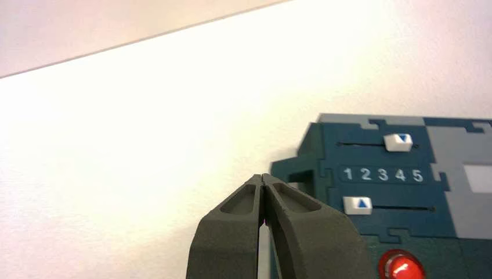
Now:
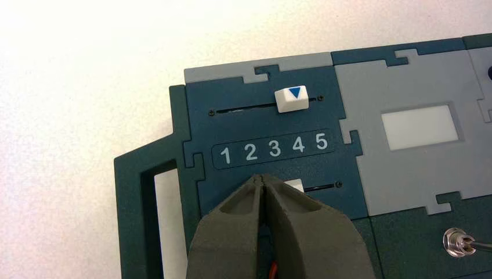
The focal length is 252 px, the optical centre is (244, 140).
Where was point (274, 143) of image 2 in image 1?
[382, 171]
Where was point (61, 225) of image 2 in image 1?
[188, 215]
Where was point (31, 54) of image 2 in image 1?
[187, 91]
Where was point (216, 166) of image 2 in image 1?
[341, 179]
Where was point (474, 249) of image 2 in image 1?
out of view
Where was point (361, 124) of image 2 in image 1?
[447, 169]
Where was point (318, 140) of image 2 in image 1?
[415, 174]
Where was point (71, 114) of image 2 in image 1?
[207, 135]
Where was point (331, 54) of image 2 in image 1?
[423, 118]
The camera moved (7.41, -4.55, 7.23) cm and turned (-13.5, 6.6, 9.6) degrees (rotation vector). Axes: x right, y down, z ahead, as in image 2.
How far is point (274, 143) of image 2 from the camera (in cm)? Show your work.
Same point in image 1: (382, 171)
Lens distortion: small
With the camera's turn undone = (382, 171) rotated by (13.5, -6.6, -9.6) degrees = (346, 91)
Disparity in x = 346 − 274 = 72 px
Pixels from centre = 346 − 244 = 102 px
Depth = (focal length × move right − pixels from centre × move ahead) / disparity = (252 × 7.41 − 102 × 7.23) / 72 = (1867.32 − 737.46) / 72 = 1129.86 / 72 = 15.7 cm
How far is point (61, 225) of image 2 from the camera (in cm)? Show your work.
Same point in image 1: (188, 215)
Lens distortion: small
With the camera's turn undone = (188, 215) rotated by (13.5, -6.6, -9.6) degrees = (168, 165)
Disparity in x = 168 − 61 = 107 px
Pixels from centre = 168 − 244 = -76 px
Depth = (focal length × move right − pixels from centre × move ahead) / disparity = (252 × 7.41 − (-76) × 7.23) / 107 = (1867.32 − (-549.48)) / 107 = 2416.8 / 107 = 22.6 cm
